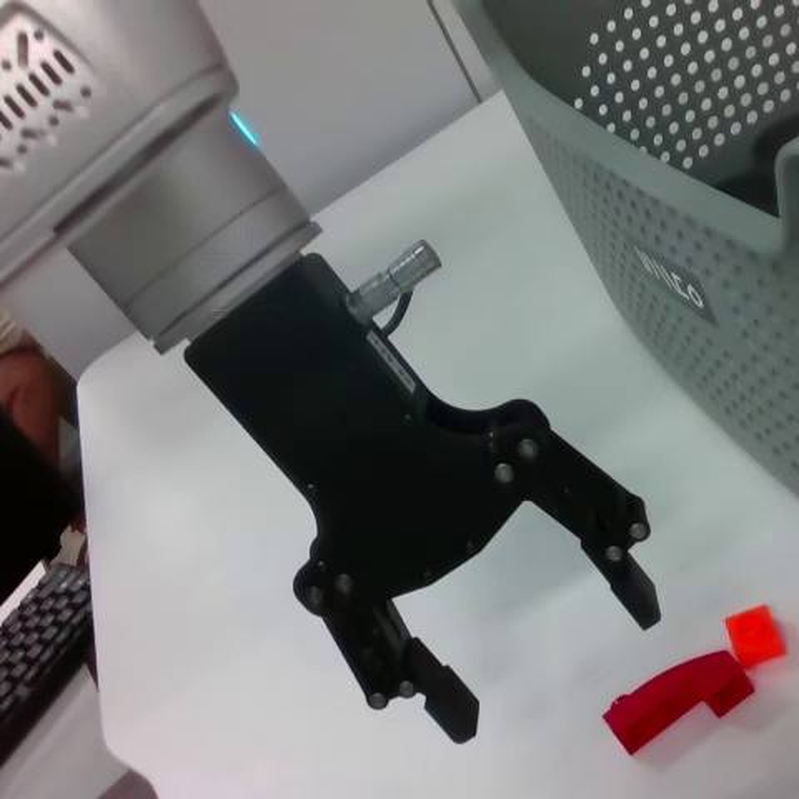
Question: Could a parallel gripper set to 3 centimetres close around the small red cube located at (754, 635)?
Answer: yes

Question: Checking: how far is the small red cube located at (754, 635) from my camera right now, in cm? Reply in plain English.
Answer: Its depth is about 34.1 centimetres.

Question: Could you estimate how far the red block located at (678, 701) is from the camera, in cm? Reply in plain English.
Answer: Close to 33.8 centimetres.

